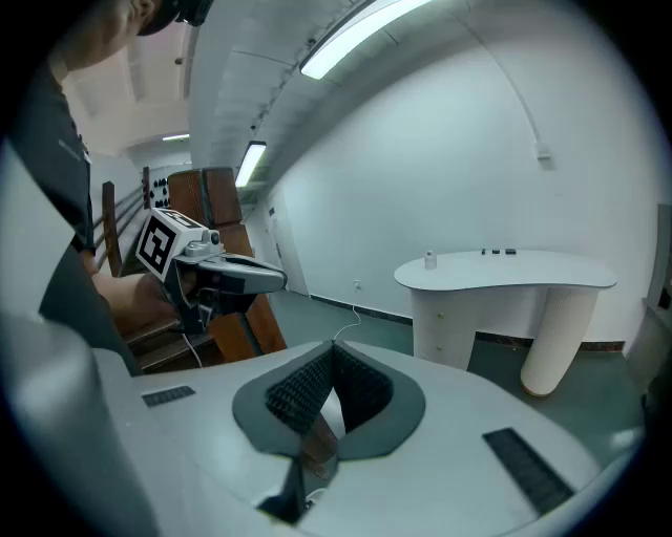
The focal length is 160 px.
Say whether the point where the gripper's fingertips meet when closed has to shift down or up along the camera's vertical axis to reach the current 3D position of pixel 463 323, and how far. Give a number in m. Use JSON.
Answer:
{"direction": "down", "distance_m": 0.236}

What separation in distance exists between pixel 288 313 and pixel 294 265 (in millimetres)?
897

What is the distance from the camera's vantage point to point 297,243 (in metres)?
2.581

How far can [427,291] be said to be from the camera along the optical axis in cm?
62.4

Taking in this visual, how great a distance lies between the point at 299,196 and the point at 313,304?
1.710 meters

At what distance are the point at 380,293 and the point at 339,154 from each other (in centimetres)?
153.2

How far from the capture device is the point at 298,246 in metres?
2.586

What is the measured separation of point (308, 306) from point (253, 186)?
7.992ft

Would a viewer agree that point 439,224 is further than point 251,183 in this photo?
No

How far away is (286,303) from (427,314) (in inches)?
102.47

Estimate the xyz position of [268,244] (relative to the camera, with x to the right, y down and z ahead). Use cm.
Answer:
(-162.8, -53.0, 357.8)

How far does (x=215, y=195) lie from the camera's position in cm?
31.0

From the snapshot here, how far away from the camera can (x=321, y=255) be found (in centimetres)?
220.8

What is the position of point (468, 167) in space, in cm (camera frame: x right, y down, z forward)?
(86.9, -65.9, 76.0)

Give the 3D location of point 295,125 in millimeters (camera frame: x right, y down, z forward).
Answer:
(-538, -1856, 1628)

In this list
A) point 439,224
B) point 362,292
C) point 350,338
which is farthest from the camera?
point 362,292

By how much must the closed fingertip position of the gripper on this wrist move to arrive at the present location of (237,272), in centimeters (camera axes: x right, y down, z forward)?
(-9.9, -4.8, 4.8)

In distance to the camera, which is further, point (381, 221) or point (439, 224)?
point (381, 221)

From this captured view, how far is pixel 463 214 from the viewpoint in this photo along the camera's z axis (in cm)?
90.0

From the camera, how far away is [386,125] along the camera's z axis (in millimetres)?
1013

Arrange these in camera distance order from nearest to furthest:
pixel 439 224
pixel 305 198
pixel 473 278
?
pixel 473 278, pixel 439 224, pixel 305 198

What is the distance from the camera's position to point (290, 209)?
2.408 meters

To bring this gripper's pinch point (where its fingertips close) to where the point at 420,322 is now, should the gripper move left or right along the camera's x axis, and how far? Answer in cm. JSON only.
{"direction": "right", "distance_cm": 49.1}

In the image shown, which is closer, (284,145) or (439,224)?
(439,224)

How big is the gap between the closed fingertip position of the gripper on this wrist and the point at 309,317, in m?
2.234

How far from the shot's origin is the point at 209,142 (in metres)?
1.289

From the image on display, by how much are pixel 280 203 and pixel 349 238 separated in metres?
1.586
